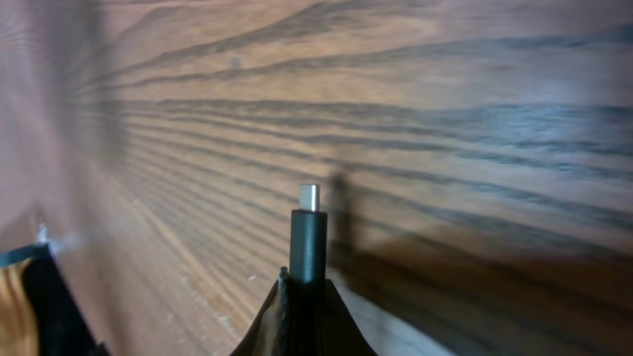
What's the distance to the spot at pixel 63,171 from the camera position? Roughly is fine. Say it as you would aloud.
Answer: three hundred ninety-six millimetres
What's the distance to the spot at pixel 444,315 from the camera position? Roughly is fine. Say it as you would aloud.
Answer: eighty millimetres
What's the distance to the spot at pixel 238,30 from the camera position? Roughly is fine. Say it as you would aloud.
Answer: one hundred eight millimetres
What's the distance to the spot at pixel 306,188 from the camera position? Roughly is fine. Say it as you would aloud.
Answer: eighty-five millimetres
